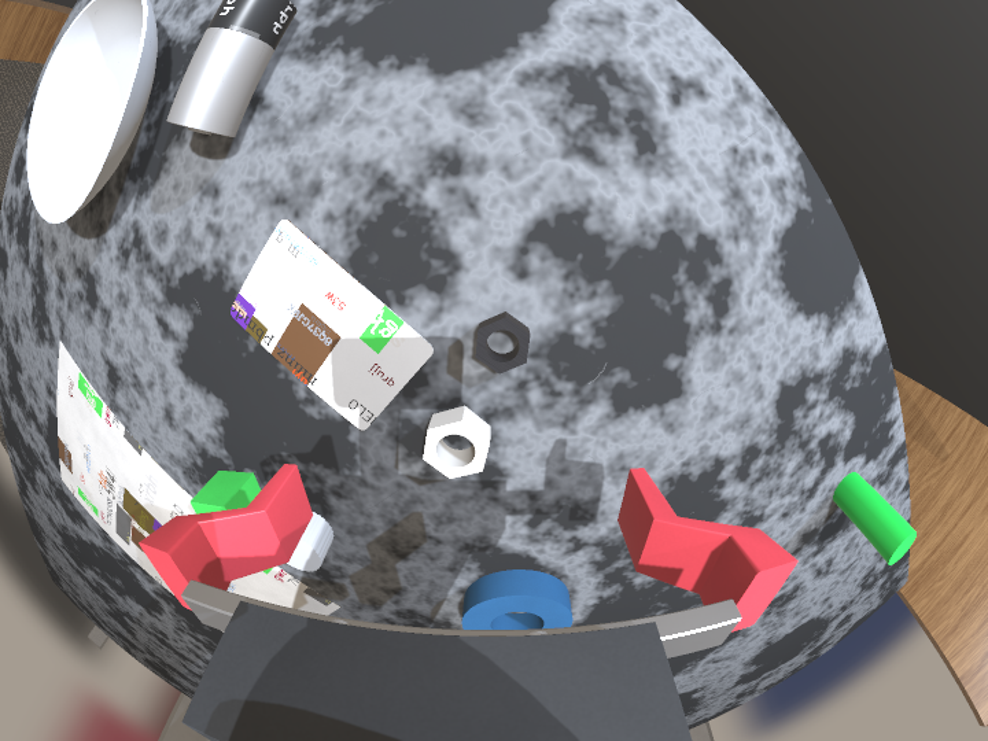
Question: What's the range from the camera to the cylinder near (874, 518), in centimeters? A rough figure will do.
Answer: Roughly 14cm

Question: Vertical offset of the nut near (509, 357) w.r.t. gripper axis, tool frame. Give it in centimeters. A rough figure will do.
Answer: Up: 2cm

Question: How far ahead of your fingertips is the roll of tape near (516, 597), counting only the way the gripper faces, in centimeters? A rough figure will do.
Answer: Roughly 4cm

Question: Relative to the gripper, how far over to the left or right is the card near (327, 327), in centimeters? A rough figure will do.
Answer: Left: 6cm

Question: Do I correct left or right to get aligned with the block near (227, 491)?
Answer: Left

